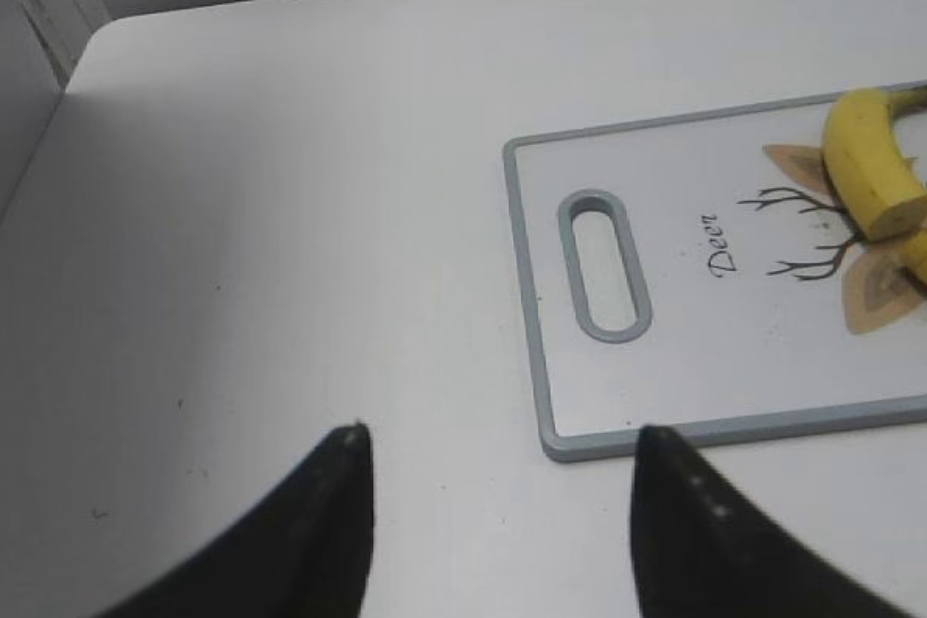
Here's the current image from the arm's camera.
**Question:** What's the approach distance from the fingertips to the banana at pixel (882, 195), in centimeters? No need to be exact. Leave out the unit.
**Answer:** 29

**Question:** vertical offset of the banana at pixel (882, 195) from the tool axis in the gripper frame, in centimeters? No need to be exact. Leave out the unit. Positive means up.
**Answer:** -3

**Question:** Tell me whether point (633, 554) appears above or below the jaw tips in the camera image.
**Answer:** Below

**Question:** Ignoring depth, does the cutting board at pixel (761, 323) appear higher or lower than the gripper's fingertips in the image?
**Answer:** Higher

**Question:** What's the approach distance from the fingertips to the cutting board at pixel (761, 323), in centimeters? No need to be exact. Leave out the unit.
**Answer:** 26

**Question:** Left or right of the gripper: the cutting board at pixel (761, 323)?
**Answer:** right

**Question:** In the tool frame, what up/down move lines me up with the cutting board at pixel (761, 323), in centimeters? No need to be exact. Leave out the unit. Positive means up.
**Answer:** -9

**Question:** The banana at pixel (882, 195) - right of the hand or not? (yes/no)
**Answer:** Yes

